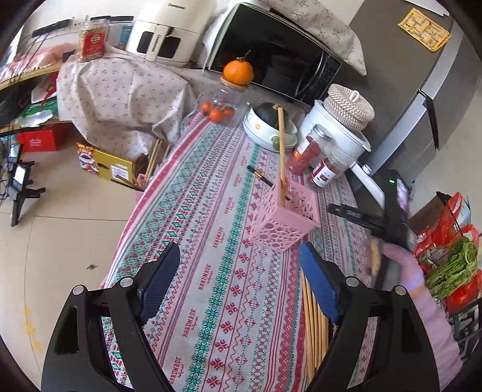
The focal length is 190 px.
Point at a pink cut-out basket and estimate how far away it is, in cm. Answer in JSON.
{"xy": [278, 226], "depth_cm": 26.6}
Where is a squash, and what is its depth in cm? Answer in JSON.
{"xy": [238, 71], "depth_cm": 39.2}
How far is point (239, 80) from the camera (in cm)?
41.0
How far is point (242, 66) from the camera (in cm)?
38.7
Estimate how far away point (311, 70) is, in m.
0.517
